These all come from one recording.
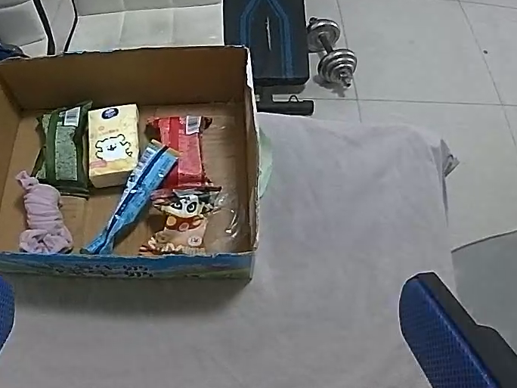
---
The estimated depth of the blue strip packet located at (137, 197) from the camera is 576 mm.
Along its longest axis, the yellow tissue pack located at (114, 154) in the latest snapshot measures 111 mm.
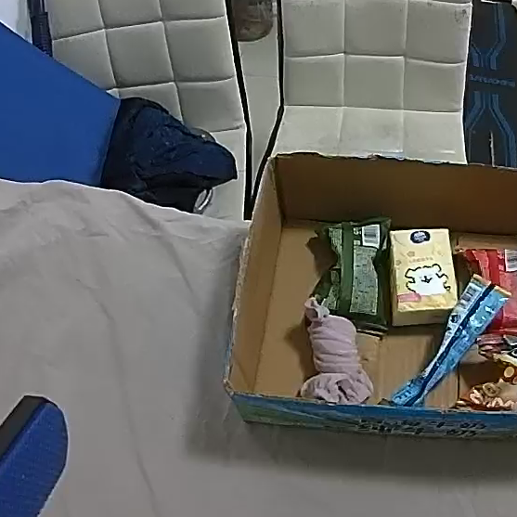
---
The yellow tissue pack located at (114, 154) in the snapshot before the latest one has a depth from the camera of 603 mm.
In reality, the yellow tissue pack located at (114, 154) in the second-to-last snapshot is 70 mm wide.
